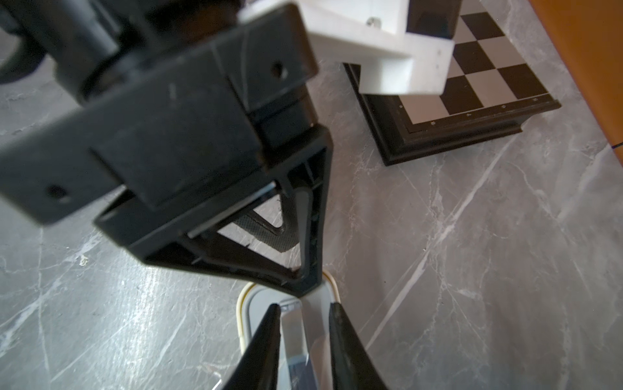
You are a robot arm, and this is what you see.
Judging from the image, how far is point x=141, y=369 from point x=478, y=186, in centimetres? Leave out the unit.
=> 31.2
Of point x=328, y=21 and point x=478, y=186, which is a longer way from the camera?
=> point x=478, y=186
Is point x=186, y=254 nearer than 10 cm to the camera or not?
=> yep
